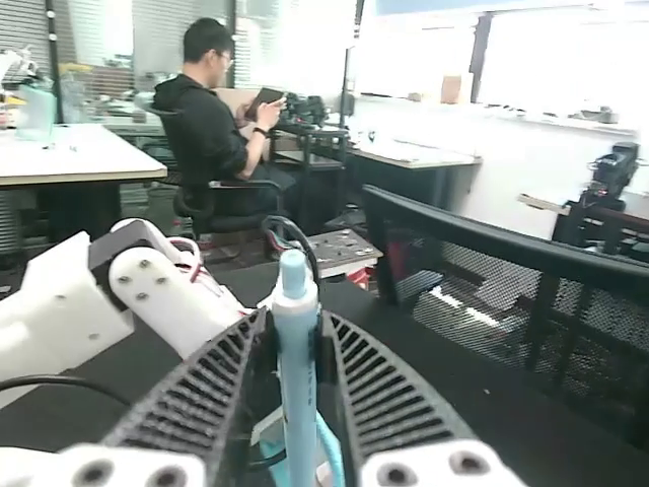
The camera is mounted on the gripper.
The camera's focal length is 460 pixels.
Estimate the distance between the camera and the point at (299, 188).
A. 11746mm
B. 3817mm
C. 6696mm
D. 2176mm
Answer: D
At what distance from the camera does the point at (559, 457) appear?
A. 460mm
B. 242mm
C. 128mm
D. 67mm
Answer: A
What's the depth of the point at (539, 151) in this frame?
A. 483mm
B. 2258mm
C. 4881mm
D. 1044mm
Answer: B
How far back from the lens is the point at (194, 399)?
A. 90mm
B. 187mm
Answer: A
